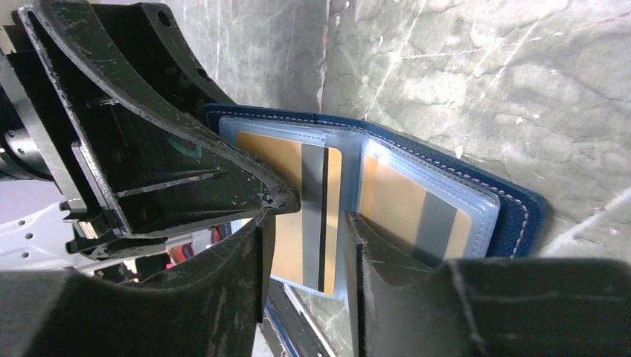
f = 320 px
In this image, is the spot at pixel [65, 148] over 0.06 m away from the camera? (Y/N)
Y

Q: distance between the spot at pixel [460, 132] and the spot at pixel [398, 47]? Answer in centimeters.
3.9 cm

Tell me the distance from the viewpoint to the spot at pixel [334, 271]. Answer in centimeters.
16.1 cm

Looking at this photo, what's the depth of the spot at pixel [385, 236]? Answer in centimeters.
13.2 cm

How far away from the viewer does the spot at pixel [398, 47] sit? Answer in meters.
0.117 m

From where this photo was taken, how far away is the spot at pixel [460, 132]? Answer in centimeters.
10.2 cm

